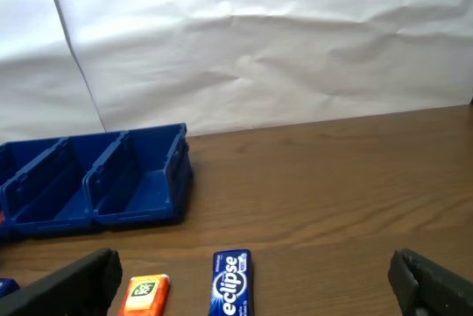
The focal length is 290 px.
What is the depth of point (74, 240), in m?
0.368
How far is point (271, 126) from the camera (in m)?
0.624
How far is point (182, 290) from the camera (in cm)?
28.8
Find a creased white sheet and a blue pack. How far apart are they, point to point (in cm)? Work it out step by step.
Creased white sheet: pixel (219, 65), depth ≈ 54.9 cm
Blue pack: pixel (232, 272), depth ≈ 27.3 cm
Difference in the image plane ≈ 29.3 cm
Depth difference = 54.9 - 27.3 = 27.6 cm
Total distance = √(difference in the image plane² + depth difference²) = √(29.3² + 27.6²) = 40.3 cm
